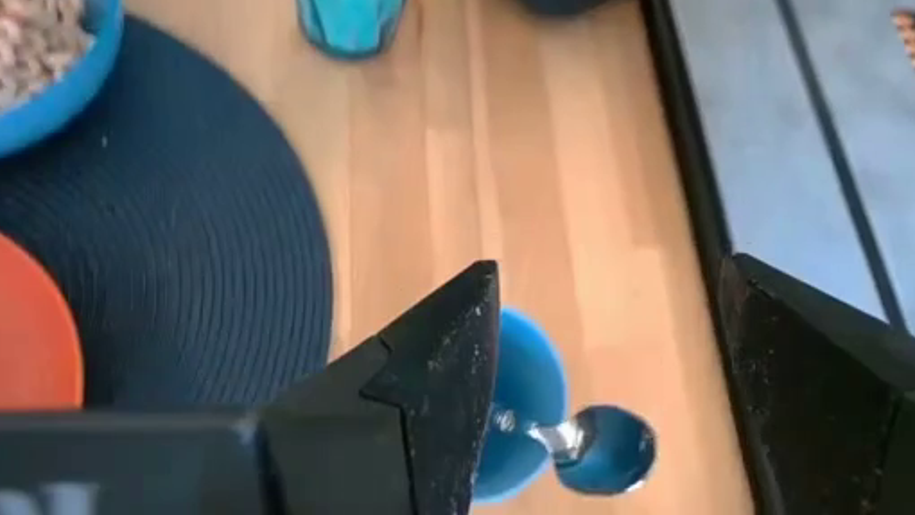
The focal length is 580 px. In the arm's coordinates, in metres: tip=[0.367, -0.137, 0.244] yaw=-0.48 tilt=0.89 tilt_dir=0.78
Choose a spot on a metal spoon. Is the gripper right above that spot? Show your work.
Metal spoon: pixel (600, 445)
Where the gripper would land: (402, 419)
Offset right in the image ≈ 0.057 m
Offset up in the image ≈ -0.019 m
Image right, in the arm's axes = (cos(yaw), sin(yaw)) = (cos(-0.48), sin(-0.48)) = (0.887, -0.462)
Image up, in the arm's axes = (-sin(yaw), cos(yaw)) = (0.462, 0.887)
Move = offset right * image right + offset up * image up = 0.057 * (0.887, -0.462) + (-0.019) * (0.462, 0.887) = (0.042, -0.043) m
Goal = tip + move = (0.367, -0.137) + (0.042, -0.043) = (0.409, -0.180) m
Distance to move = sqrt(0.042^2 + (-0.043)^2) = 0.060 m
Lined up (within 0.02 m)? 0.060 >= 0.02, so no
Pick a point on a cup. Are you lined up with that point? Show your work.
Cup: pixel (531, 392)
Where the gripper would land: (402, 419)
Offset right in the image ≈ 0.045 m
Offset up in the image ≈ 0.005 m
Image right, in the arm's axes = (cos(yaw), sin(yaw)) = (cos(-0.48), sin(-0.48)) = (0.887, -0.462)
Image up, in the arm's axes = (-sin(yaw), cos(yaw)) = (0.462, 0.887)
Move = offset right * image right + offset up * image up = 0.045 * (0.887, -0.462) + 0.005 * (0.462, 0.887) = (0.042, -0.016) m
Goal = tip + move = (0.367, -0.137) + (0.042, -0.016) = (0.409, -0.153) m
Distance to move = sqrt(0.042^2 + (-0.016)^2) = 0.045 m
Lined up (within 0.02 m)? 0.045 >= 0.02, so no
